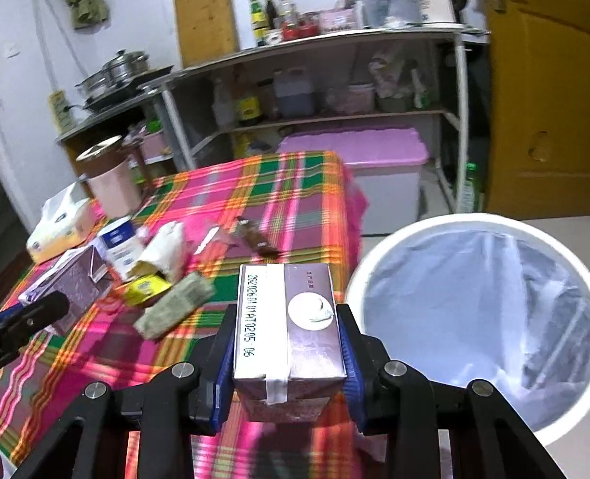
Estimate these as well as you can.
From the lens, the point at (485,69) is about 845 mm away.
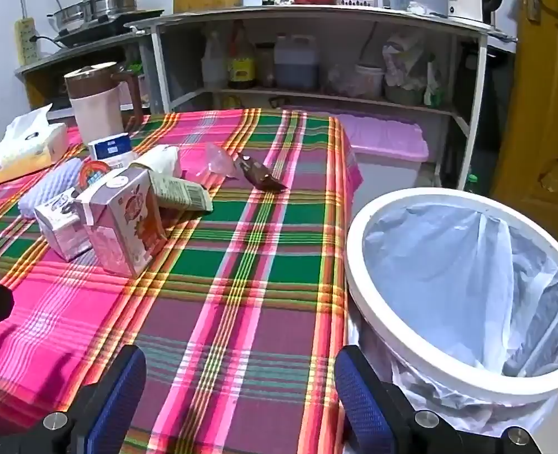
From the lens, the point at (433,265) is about 357 mm away.
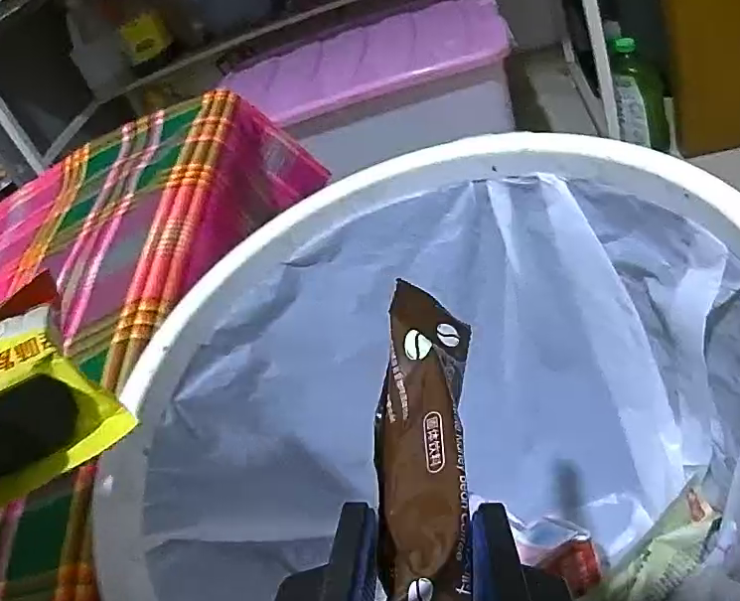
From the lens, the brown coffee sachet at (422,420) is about 127 mm away.
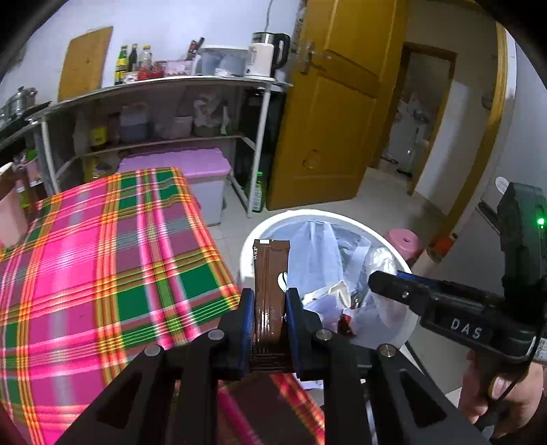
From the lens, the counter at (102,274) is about 184 mm away.
